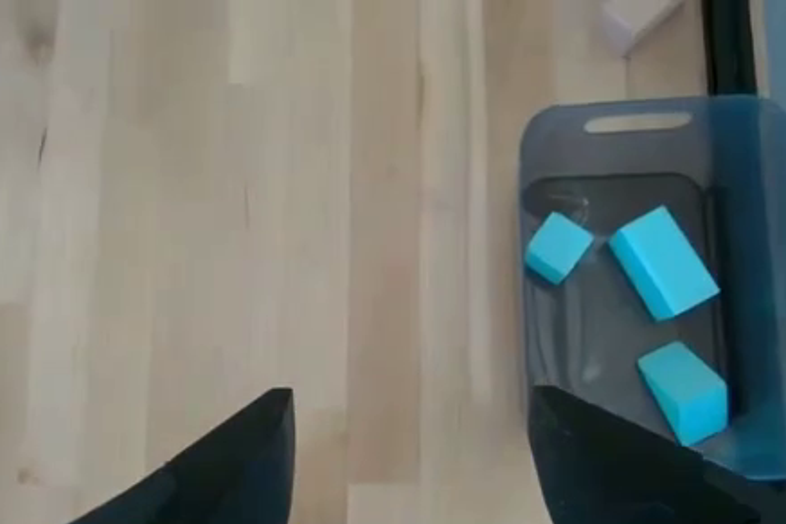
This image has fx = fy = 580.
Q: Going 0.1 metres along the direction the fingers point: short of the teal block at (687, 386) still? Reply YES or NO.
A: YES
Q: what sideways move puts the gripper in line with the teal block at (687, 386)? Roughly is fine. Use a full sentence.
A: Centering the tool tip on the teal block at (687, 386) calls for a sideways translation of 0.19 metres right.
